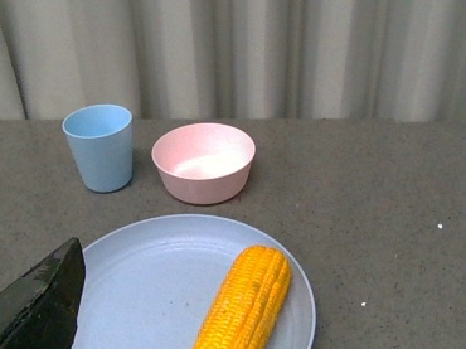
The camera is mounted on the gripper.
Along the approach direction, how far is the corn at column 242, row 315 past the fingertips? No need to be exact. 18cm
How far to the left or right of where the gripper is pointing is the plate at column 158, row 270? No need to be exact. left: 8cm
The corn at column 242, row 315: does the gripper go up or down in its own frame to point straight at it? down
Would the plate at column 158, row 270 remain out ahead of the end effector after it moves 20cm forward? yep
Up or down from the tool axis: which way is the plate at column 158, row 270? down
